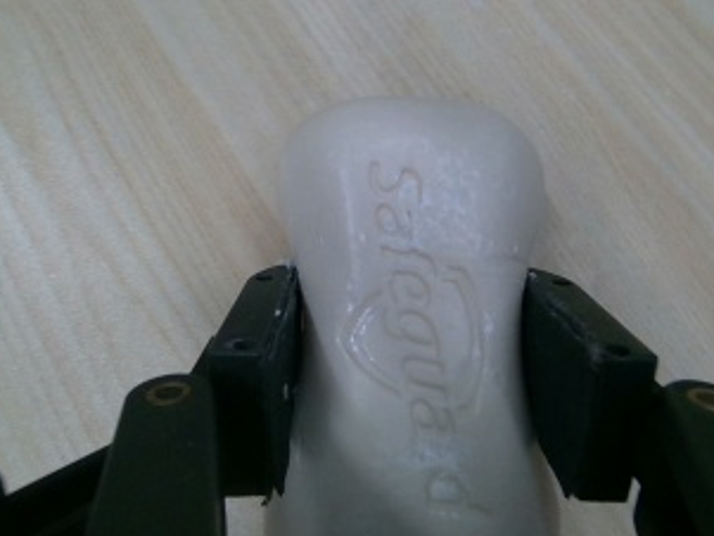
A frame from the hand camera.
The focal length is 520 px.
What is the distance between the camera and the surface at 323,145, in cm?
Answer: I'd estimate 7.9 centimetres.
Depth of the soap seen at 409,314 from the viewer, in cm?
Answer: 7.5 centimetres from the camera.
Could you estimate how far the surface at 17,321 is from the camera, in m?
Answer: The depth is 0.109 metres.
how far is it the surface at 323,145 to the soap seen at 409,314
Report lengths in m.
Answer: Roughly 0.029 metres.
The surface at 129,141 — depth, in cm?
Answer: Close to 11.7 centimetres.
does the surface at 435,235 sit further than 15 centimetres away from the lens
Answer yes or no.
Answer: no
